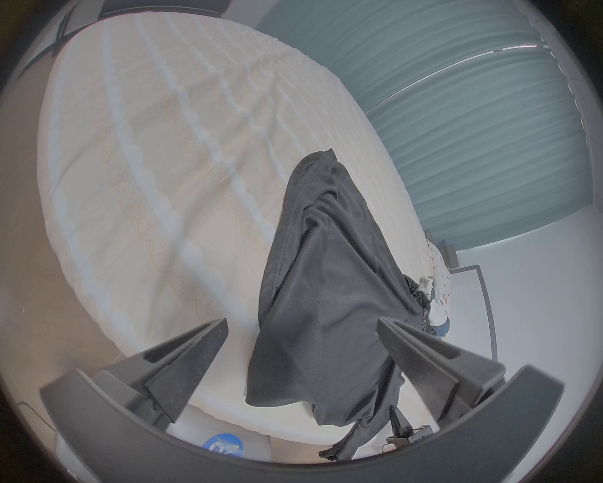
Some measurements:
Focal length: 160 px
the spot at pixel column 324, row 169 depth value: 27cm.
the spot at pixel column 185, row 301 depth (from camera): 10cm.
the spot at pixel column 403, row 155 observed depth: 122cm.
larger camera distance the spot at pixel column 395, row 136 or the spot at pixel column 294, row 303: The spot at pixel column 395, row 136.
the spot at pixel column 180, row 131 distance from lens: 12cm.
